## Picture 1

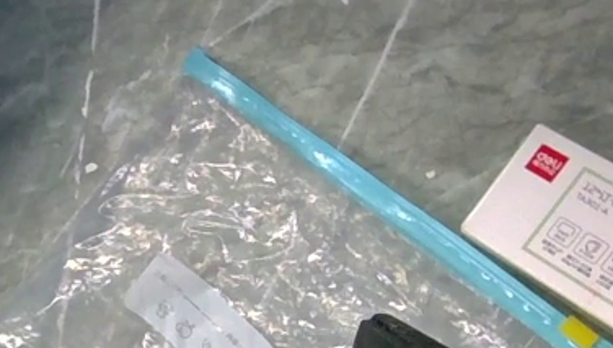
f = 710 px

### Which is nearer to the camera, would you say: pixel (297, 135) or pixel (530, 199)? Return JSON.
{"estimate": "pixel (530, 199)"}

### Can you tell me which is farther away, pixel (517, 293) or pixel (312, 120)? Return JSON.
{"estimate": "pixel (312, 120)"}

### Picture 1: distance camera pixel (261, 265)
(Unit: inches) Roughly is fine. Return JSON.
{"estimate_in": 15}

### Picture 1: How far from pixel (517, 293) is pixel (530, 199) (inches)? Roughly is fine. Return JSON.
{"estimate_in": 2}

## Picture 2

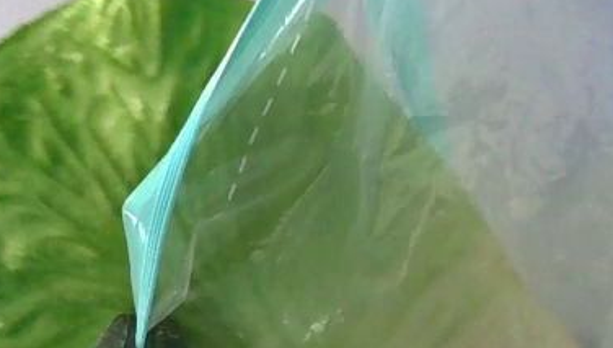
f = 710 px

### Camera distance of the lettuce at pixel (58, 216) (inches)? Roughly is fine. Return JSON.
{"estimate_in": 6}

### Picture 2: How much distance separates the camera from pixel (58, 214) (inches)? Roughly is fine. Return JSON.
{"estimate_in": 6}

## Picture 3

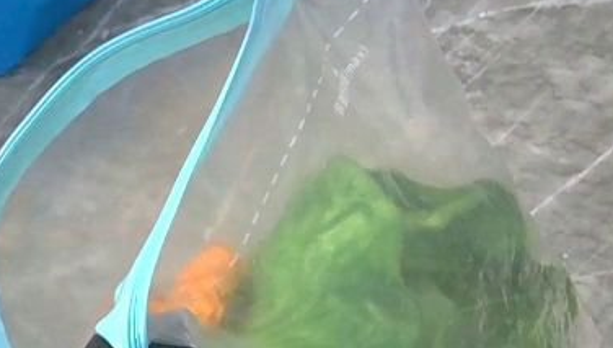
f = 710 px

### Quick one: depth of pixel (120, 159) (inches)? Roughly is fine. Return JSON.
{"estimate_in": 17}

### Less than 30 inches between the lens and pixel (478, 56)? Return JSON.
{"estimate": true}

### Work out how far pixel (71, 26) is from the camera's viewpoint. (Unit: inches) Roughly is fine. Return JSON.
{"estimate_in": 19}

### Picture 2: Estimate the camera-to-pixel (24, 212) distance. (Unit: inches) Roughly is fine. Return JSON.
{"estimate_in": 6}

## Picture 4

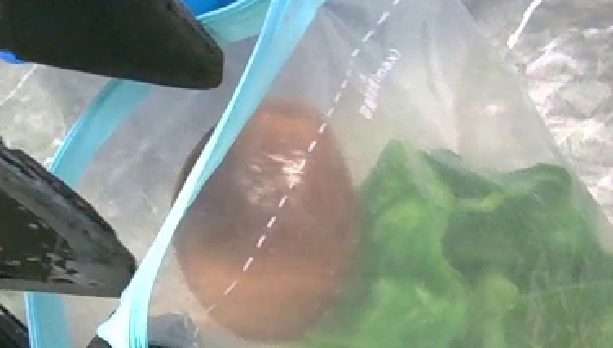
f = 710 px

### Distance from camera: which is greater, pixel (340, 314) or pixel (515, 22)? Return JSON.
{"estimate": "pixel (515, 22)"}

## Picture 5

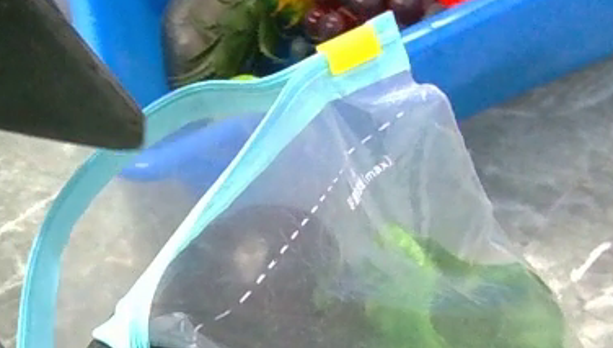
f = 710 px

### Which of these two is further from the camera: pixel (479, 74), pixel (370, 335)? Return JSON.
{"estimate": "pixel (479, 74)"}

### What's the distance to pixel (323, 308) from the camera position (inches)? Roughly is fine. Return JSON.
{"estimate_in": 7}

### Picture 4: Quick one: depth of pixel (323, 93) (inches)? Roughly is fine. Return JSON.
{"estimate_in": 7}

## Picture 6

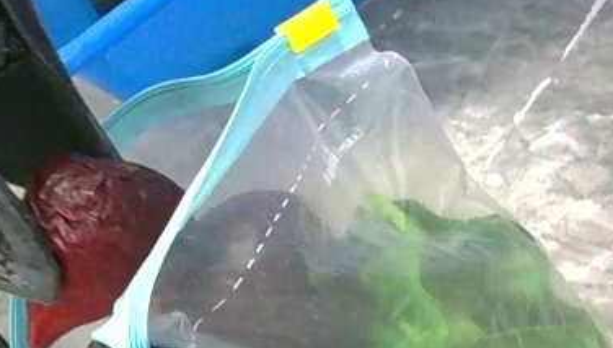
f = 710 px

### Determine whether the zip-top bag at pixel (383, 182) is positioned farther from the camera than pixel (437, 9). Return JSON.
{"estimate": false}

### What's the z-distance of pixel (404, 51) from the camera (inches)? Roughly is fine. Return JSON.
{"estimate_in": 18}

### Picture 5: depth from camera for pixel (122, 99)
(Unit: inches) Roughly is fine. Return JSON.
{"estimate_in": 8}

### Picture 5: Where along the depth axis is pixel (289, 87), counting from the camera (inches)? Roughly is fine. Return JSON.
{"estimate_in": 7}

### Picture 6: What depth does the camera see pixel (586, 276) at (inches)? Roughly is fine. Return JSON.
{"estimate_in": 14}

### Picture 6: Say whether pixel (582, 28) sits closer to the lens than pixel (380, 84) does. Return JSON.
{"estimate": false}

